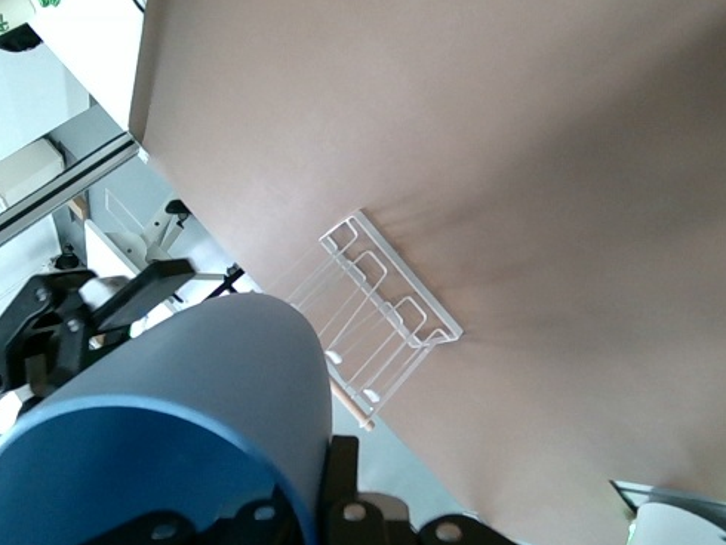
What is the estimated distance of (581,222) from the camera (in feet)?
1.759

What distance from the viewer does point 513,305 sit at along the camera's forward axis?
0.697m

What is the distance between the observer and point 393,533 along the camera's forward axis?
11.8 centimetres

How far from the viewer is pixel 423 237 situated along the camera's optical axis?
0.728 m

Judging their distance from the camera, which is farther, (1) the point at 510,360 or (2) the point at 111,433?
(1) the point at 510,360

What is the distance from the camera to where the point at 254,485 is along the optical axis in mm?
190

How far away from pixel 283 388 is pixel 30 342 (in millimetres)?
364

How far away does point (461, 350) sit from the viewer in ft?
2.825

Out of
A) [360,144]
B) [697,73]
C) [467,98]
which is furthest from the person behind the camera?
[360,144]

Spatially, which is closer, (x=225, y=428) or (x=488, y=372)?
(x=225, y=428)

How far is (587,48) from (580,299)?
281 mm

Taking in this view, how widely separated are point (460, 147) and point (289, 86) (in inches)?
9.77

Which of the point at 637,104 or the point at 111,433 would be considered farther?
the point at 637,104

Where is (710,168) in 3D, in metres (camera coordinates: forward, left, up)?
(0.416, -0.256, 0.077)

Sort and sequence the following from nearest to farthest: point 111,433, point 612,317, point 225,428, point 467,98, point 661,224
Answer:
point 225,428 → point 111,433 → point 661,224 → point 467,98 → point 612,317

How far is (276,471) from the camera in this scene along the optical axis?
0.114 meters

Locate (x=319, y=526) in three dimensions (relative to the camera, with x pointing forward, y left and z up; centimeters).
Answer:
(12.1, 0.9, -5.3)

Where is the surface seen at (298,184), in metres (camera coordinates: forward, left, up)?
(0.850, 0.096, 0.131)

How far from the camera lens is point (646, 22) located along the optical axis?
1.242 feet

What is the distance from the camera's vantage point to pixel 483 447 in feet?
3.466

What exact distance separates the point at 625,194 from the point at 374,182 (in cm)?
31.8

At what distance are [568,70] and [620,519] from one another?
2.429ft

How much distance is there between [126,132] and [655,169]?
1033 mm
